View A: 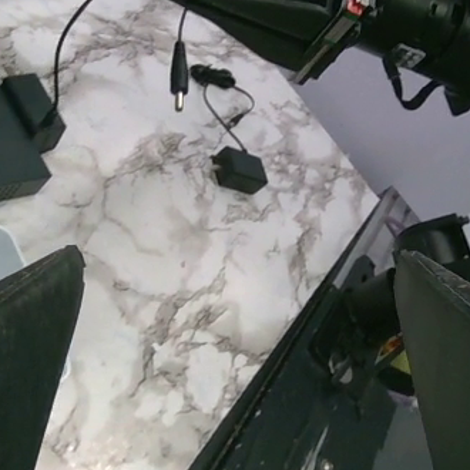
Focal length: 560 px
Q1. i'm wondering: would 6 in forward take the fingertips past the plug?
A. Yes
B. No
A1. B

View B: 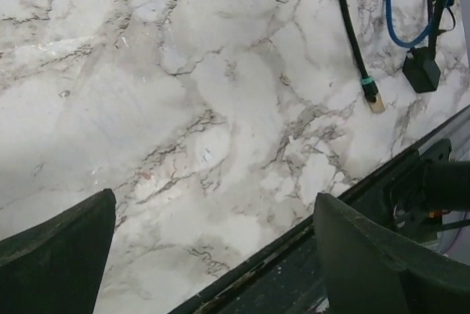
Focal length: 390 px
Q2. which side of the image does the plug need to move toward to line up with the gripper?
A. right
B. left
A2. B

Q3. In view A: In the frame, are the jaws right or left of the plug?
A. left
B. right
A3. B

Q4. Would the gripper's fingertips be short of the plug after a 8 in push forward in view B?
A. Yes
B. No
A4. A

